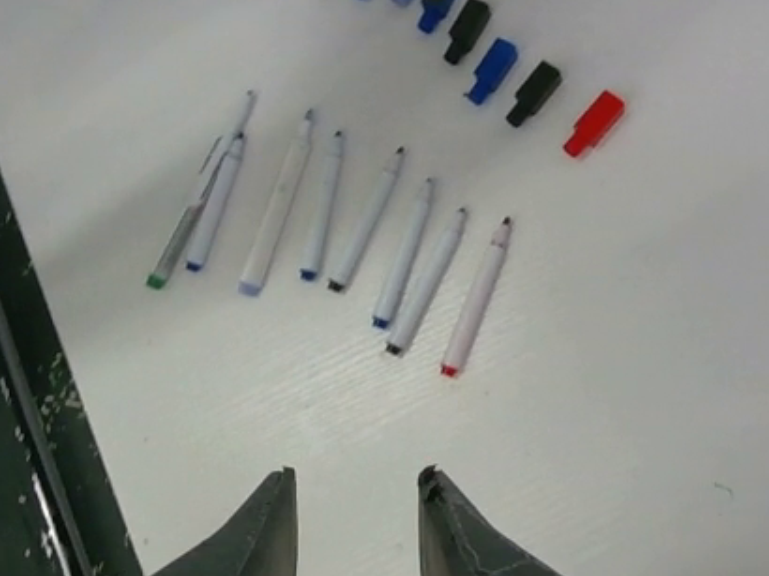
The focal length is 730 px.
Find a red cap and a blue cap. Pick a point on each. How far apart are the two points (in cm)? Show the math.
Red cap: pixel (606, 109), depth ≈ 36.0 cm
Blue cap: pixel (499, 59), depth ≈ 37.8 cm
Offset in the image plane ≈ 6.0 cm
Depth offset = 37.8 - 36.0 = 1.8 cm
Distance = √(offset in the image plane² + depth offset²) = √(6.0² + 1.8²) = 6.3 cm
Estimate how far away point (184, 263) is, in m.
0.439
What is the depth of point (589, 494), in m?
0.356
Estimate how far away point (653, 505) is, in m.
0.347
